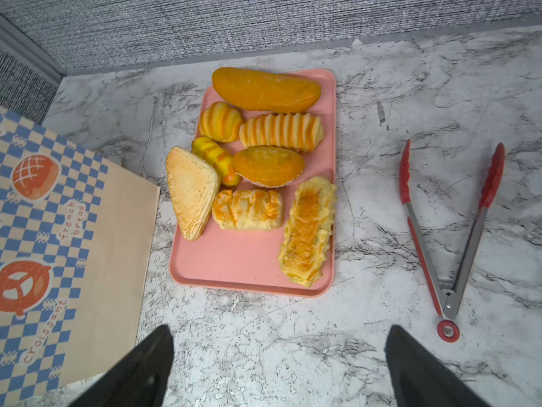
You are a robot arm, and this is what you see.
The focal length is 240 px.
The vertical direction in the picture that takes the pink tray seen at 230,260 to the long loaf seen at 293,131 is up.
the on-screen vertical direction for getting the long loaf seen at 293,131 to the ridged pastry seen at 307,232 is down
